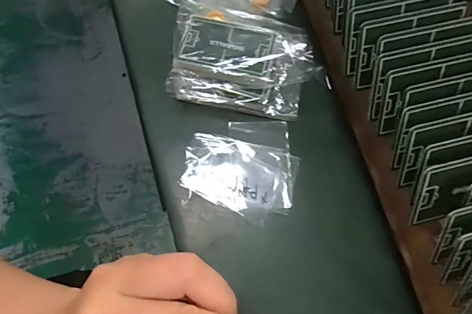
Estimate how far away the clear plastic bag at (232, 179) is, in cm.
31.5
